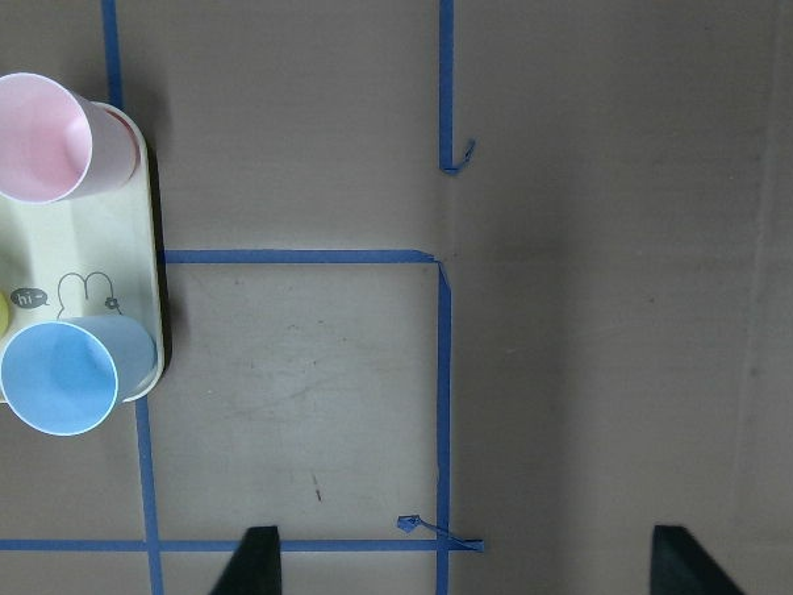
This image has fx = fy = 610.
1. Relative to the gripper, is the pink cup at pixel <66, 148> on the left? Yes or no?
Yes.
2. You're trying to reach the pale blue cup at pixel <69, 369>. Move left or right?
Left.
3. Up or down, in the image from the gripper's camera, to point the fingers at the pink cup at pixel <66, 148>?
Up.
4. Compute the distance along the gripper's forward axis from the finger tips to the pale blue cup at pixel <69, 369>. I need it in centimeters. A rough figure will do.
29 centimetres.
